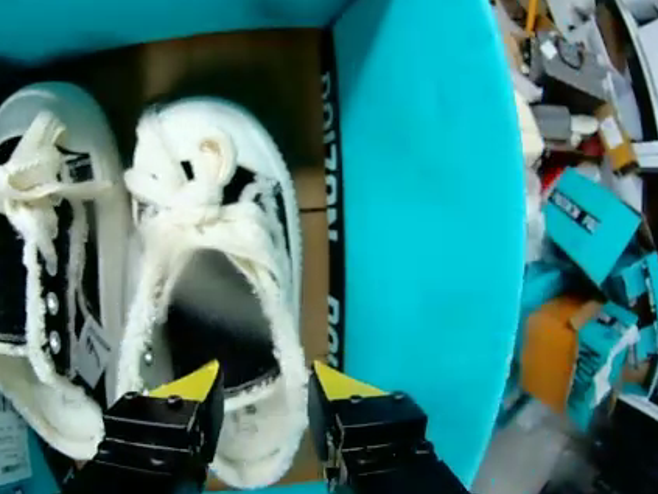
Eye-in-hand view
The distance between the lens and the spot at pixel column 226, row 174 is 14.4 cm.
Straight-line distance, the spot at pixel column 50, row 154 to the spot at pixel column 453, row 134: 18.7 cm.
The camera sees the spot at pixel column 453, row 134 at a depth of 11.7 cm.
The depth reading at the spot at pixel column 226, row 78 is 19.9 cm.
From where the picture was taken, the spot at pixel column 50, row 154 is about 11.7 cm away.
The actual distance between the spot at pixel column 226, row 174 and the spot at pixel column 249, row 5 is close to 12.1 cm.
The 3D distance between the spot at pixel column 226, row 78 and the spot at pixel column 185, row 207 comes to 11.7 cm.
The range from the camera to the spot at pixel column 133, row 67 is 17.9 cm.
